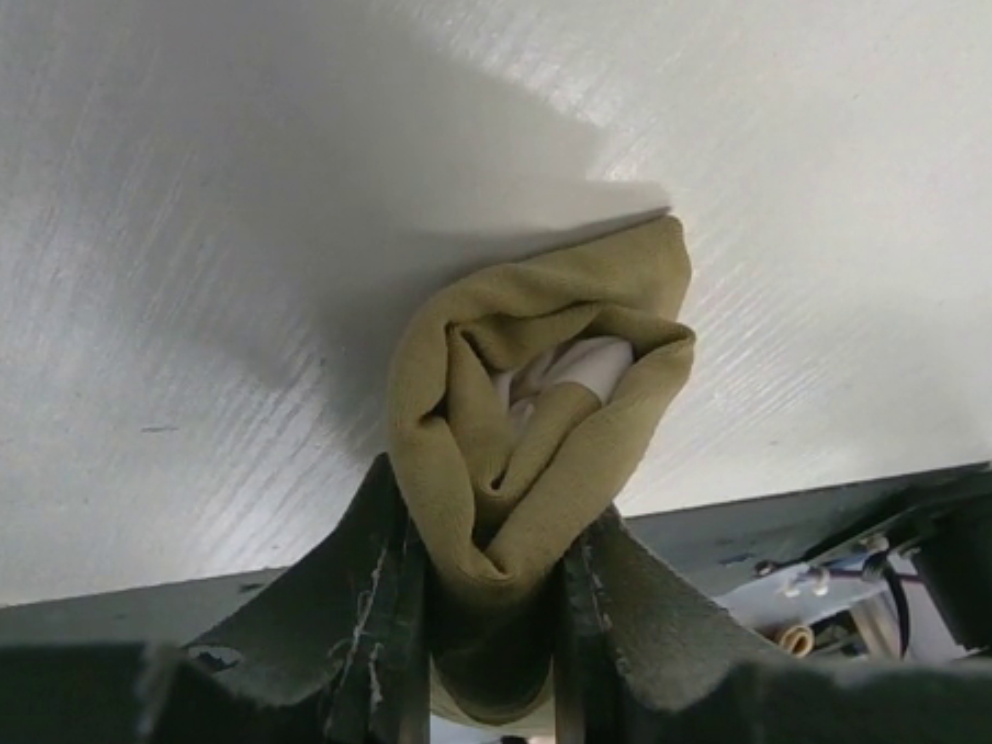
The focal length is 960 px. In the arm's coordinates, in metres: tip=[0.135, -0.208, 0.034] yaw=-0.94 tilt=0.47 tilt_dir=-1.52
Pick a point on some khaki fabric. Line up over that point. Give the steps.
Khaki fabric: pixel (501, 499)
Spot straight below the gripper: (467, 392)
Gap right in the picture ≈ -0.005 m (as if seen from straight overhead; perspective puts the point's pixel right of the landing spot)
Gap up in the picture ≈ 0.031 m (as if seen from straight overhead; perspective puts the point's pixel below the landing spot)
Picture right, in the arm's axes = (cos(yaw), sin(yaw)) = (cos(-0.94), sin(-0.94)) = (0.590, -0.808)
Picture up, in the arm's axes = (-sin(yaw), cos(yaw)) = (0.808, 0.590)
Move = gap right × picture right + gap up × picture up = -0.005 × (0.590, -0.808) + 0.031 × (0.808, 0.590) = (0.022, 0.022) m
Goal = tip + move = (0.135, -0.208) + (0.022, 0.022) = (0.157, -0.186) m
Length of the move = √(0.022² + 0.022²) = 0.031 m
Lined up before moving (within 0.02 m)? 0.031 ≥ 0.02, so no
